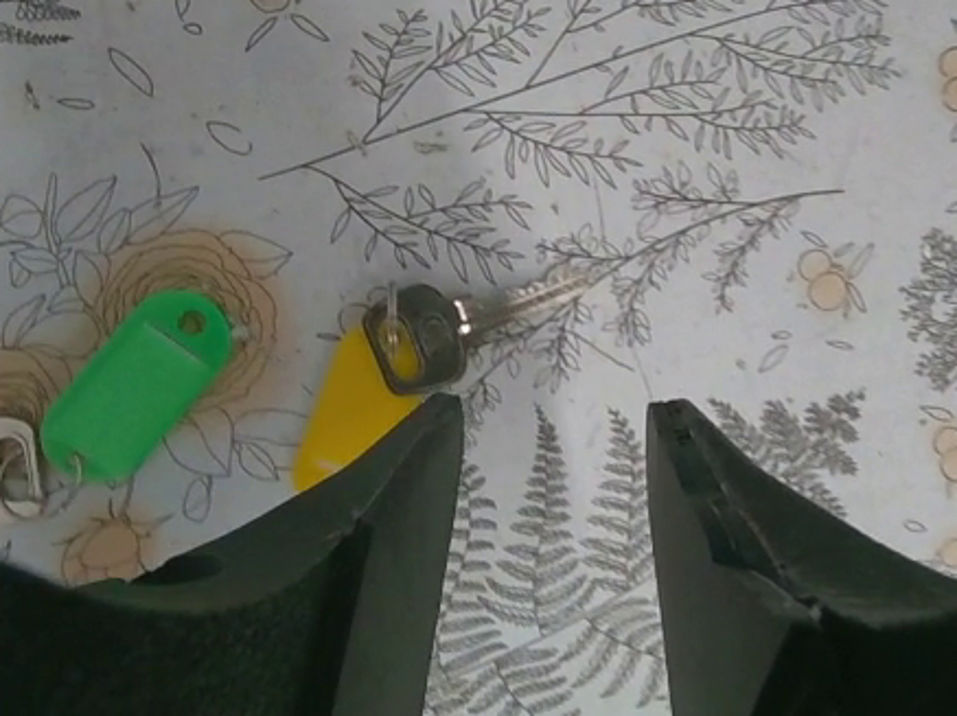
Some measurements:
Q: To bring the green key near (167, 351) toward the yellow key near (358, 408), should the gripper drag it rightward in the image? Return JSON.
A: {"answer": "yes"}
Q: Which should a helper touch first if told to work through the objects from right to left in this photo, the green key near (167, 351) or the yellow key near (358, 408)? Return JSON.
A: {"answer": "the yellow key"}
